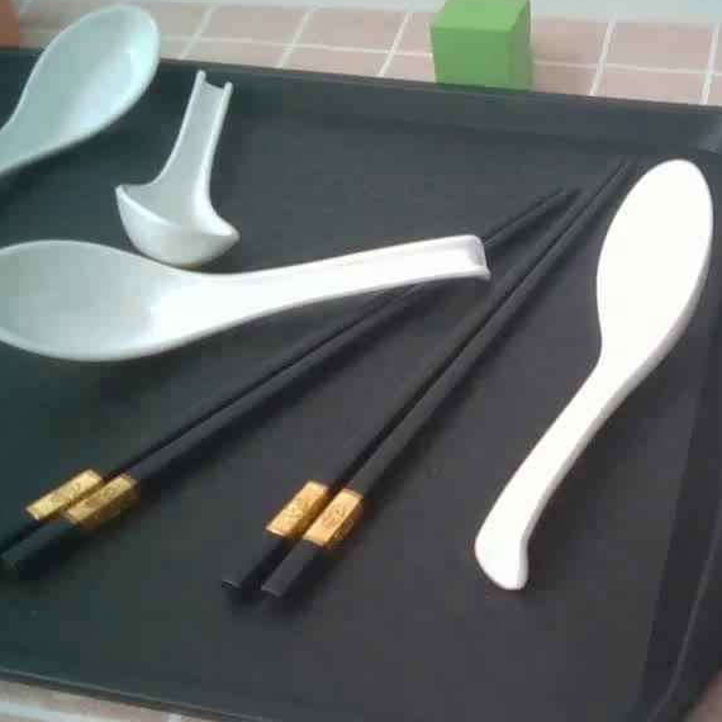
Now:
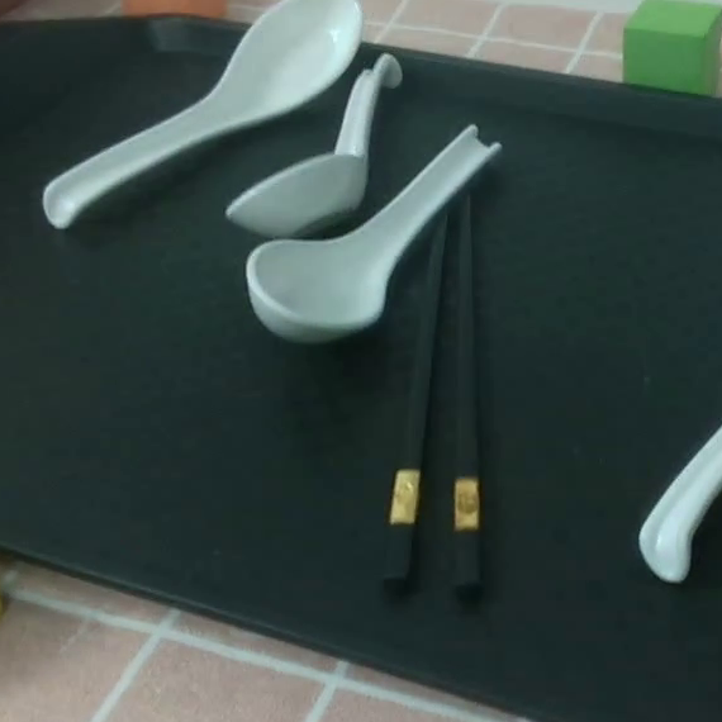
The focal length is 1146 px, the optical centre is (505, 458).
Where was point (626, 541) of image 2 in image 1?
[464, 552]
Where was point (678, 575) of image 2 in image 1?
[517, 582]
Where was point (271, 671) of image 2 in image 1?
out of view
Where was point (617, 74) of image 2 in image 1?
[430, 73]
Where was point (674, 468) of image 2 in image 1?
[508, 472]
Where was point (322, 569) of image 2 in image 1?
[150, 617]
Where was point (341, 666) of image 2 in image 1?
[173, 719]
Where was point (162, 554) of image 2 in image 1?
out of view
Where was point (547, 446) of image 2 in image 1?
[379, 463]
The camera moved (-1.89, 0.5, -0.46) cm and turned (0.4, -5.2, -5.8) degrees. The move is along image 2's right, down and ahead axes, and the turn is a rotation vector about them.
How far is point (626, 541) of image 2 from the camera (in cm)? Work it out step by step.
Same point in image 1: (464, 552)
Lens distortion: small
Corrected for the turn = (464, 552) rotated by (-0.4, 5.2, 5.8) degrees = (558, 561)
Parallax in x = 558 - 626 = -68 px
Pixels from centre = 558 - 505 = 53 px
Depth = (focal length * move right - pixels from centre * move ahead) / parallax = (1146 * (-1.89) - 53 * (-0.46)) / (-68) = (-2165.94 - (-24.38)) / (-68) = -2141.56 / (-68) = 31.5 cm
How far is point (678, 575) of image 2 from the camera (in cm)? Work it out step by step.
Same point in image 1: (517, 582)
Lens distortion: small
Corrected for the turn = (517, 582) rotated by (-0.4, 5.2, 5.8) degrees = (608, 597)
Parallax in x = 608 - 678 = -70 px
Pixels from centre = 608 - 505 = 103 px
Depth = (focal length * move right - pixels from centre * move ahead) / parallax = (1146 * (-1.89) - 103 * (-0.46)) / (-70) = (-2165.94 - (-47.38)) / (-70) = -2118.56 / (-70) = 30.3 cm
